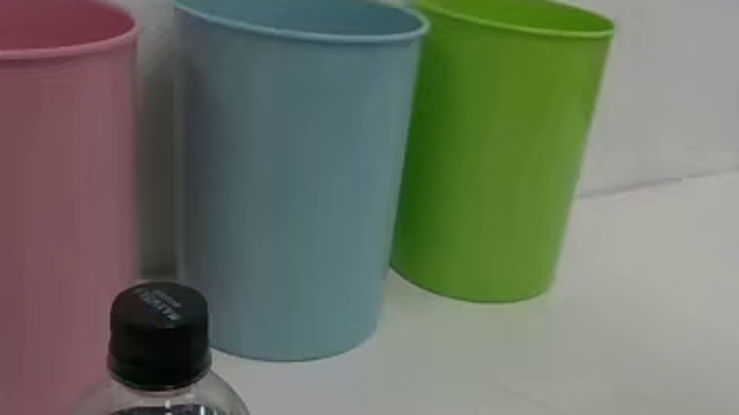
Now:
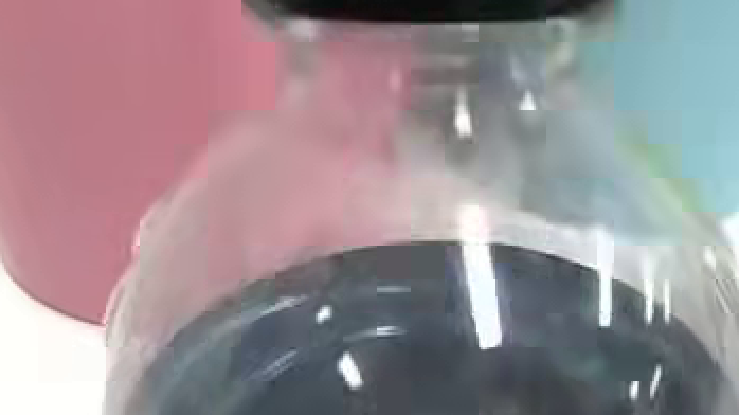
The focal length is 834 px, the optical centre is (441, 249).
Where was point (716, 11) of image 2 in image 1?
[320, 237]
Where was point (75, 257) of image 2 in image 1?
out of view
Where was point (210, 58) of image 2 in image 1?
[23, 302]
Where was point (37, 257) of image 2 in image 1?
out of view
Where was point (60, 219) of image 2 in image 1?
out of view
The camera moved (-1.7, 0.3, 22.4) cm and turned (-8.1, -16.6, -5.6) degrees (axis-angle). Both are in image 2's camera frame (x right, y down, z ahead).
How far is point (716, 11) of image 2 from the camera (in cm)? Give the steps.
In image 1: (320, 237)
Lens distortion: small
Corrected for the turn = (320, 237) rotated by (8.1, 16.6, 5.6) degrees = (571, 117)
Shift in x = 571 − 716 = -145 px
Pixels from centre = 571 − 441 = 130 px
Depth = (focal length × move right − pixels from centre × move ahead) / shift = (834 × (-1.7) − 130 × 22.4) / (-145) = (-1417.8 − 2912) / (-145) = -4329.8 / (-145) = 29.9 cm
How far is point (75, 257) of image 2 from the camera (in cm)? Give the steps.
In image 1: out of view, so can't triangulate
Depth ≈ 26.1 cm
